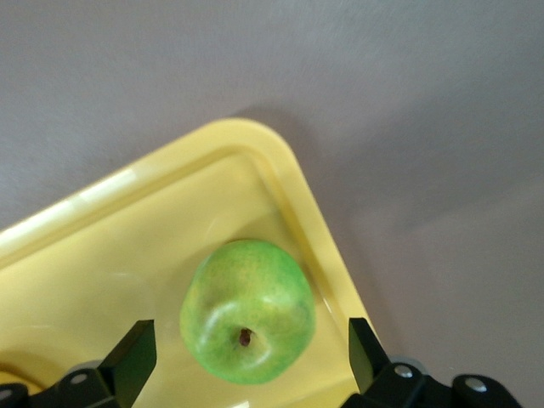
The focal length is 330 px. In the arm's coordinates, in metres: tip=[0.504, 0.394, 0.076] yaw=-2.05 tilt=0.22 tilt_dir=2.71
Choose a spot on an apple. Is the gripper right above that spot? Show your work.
Apple: at (248, 310)
Going straight down, the gripper lands at: (253, 311)
Gap right in the picture ≈ -0.002 m
Gap up in the picture ≈ 0.000 m
Picture right, in the arm's axes = (cos(yaw), sin(yaw)) = (cos(-2.05), sin(-2.05)) = (-0.461, -0.887)
Picture up, in the arm's axes = (-sin(yaw), cos(yaw)) = (0.887, -0.461)
Move = gap right × picture right + gap up × picture up = -0.002 × (-0.461, -0.887) + 0.000 × (0.887, -0.461) = (0.001, 0.002) m
New position = tip + move = (0.504, 0.394) + (0.001, 0.002) = (0.505, 0.396) m
Distance to move = √(0.001² + 0.002²) = 0.002 m
Lined up (within 0.02 m)? 0.002 < 0.02, so yes
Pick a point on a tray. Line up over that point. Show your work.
Tray: at (102, 272)
Going straight down, the gripper lands at: (253, 311)
Gap right in the picture ≈ -0.109 m
Gap up in the picture ≈ -0.011 m, ignoring height (the point only appears above the landing spot because of the viewpoint)
Picture right, in the arm's axes = (cos(yaw), sin(yaw)) = (cos(-2.05), sin(-2.05)) = (-0.461, -0.887)
Picture up, in the arm's axes = (-sin(yaw), cos(yaw)) = (0.887, -0.461)
Move = gap right × picture right + gap up × picture up = -0.109 × (-0.461, -0.887) + (-0.011) × (0.887, -0.461) = (0.040, 0.102) m
New position = tip + move = (0.504, 0.394) + (0.040, 0.102) = (0.544, 0.496) m
Distance to move = √(0.040² + 0.102²) = 0.110 m
Lined up to begin with (within 0.02 m)? 0.110 ≥ 0.02, so no
